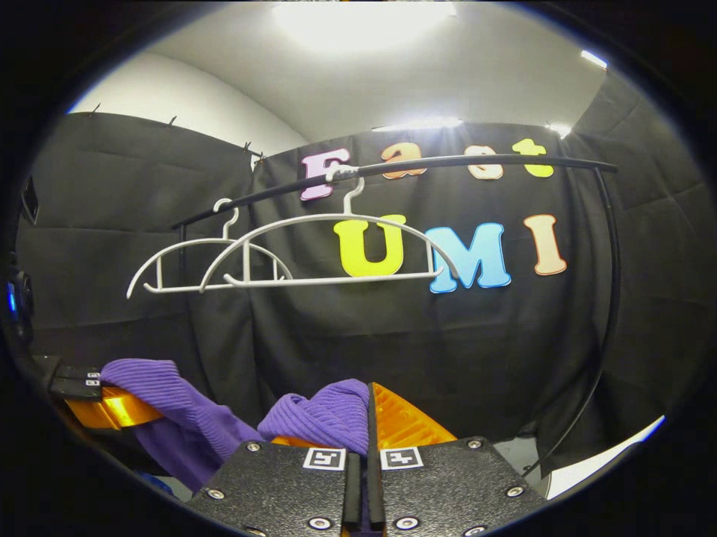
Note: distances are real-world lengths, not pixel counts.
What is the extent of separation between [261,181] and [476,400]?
1.752 metres

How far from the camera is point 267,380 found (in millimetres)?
1081

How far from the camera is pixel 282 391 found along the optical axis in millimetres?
1053

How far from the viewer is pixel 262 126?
1.826 metres

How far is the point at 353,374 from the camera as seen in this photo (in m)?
0.980

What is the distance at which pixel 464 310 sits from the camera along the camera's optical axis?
35.92 inches

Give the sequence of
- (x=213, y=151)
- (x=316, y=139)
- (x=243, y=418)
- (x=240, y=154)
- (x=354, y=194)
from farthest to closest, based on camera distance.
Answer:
1. (x=316, y=139)
2. (x=240, y=154)
3. (x=213, y=151)
4. (x=243, y=418)
5. (x=354, y=194)

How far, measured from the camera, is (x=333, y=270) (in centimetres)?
109.6

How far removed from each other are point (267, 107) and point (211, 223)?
1917mm

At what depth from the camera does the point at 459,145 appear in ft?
3.275

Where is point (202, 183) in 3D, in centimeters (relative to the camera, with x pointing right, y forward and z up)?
(-80.9, 97.9, 50.4)

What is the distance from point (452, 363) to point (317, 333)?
2.036 ft

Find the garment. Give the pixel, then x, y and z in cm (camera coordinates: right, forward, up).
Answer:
[182,403], at (-12.1, 10.3, -10.3)

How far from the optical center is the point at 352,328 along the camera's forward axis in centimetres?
101.6

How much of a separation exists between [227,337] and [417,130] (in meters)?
1.538

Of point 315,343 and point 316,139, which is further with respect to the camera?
point 316,139

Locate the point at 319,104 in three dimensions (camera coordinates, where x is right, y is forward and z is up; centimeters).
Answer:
(-43.5, 201.2, 203.7)

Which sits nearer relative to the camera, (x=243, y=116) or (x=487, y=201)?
(x=487, y=201)
